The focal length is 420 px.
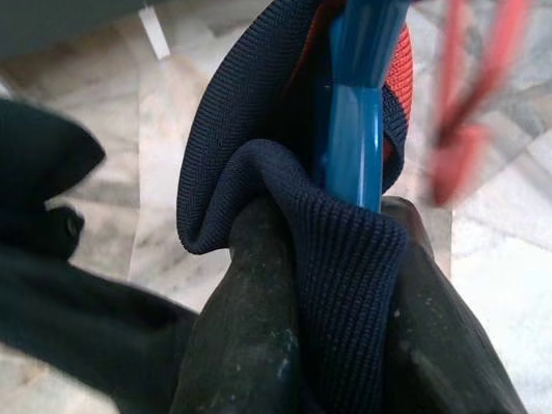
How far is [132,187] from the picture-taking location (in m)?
0.919

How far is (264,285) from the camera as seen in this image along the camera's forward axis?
0.198 ft

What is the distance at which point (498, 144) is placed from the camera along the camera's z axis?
2.900ft

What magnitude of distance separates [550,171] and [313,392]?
0.975m

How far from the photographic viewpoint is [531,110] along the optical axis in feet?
3.008

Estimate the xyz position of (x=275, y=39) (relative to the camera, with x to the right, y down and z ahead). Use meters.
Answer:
(0.000, -0.032, 0.080)

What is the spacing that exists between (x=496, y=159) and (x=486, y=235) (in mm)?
186

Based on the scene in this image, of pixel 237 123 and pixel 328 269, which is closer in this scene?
pixel 328 269

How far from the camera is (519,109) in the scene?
0.922 m

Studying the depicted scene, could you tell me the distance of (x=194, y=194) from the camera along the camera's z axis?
103mm

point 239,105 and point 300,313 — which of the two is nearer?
point 300,313

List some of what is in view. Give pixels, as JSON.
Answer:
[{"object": "blue plastic hanger", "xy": [358, 131]}]

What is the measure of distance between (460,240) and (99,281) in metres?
0.734

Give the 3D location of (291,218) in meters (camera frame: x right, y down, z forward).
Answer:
(0.002, 0.002, 0.065)

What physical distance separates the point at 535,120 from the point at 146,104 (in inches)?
36.06

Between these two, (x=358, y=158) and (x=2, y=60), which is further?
(x=2, y=60)

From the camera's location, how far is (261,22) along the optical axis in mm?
80

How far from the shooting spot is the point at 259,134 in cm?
9.4
